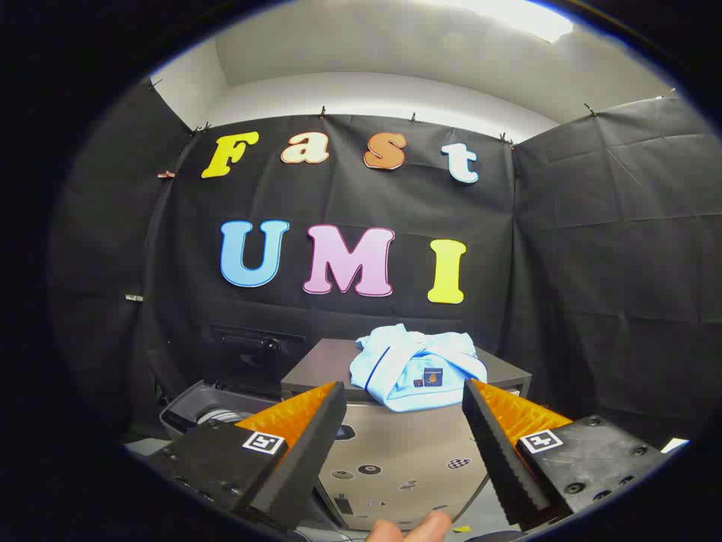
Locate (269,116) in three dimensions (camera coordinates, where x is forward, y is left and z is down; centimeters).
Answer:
(109.0, 59.5, -102.3)

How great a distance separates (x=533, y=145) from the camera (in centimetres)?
82.6

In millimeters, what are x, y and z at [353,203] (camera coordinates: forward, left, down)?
(997, 41, -321)

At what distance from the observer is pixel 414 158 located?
1.025m

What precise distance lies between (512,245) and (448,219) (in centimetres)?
33.3

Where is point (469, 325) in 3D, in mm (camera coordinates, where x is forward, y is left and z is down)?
(933, -447, 263)

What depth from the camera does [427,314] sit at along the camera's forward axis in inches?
36.99

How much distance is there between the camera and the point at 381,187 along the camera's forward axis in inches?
39.72

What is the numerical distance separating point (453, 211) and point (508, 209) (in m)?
0.289

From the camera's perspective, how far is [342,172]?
3.331ft

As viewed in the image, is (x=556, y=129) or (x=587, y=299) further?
(x=556, y=129)

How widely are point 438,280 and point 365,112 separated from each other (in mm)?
1104

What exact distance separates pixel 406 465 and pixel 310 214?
3.244 feet

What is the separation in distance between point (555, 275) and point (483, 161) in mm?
738

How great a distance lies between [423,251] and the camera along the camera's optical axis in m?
0.966

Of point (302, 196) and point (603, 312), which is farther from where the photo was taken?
point (302, 196)

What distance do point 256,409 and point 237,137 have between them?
142.6 centimetres

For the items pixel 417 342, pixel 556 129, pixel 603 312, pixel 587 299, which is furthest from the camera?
pixel 556 129

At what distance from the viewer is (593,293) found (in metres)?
0.523

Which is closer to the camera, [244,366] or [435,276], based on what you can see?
[244,366]

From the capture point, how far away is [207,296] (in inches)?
36.58

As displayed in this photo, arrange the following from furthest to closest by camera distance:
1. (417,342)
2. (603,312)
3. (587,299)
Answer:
(587,299), (603,312), (417,342)

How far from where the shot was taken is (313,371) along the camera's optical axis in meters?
0.332
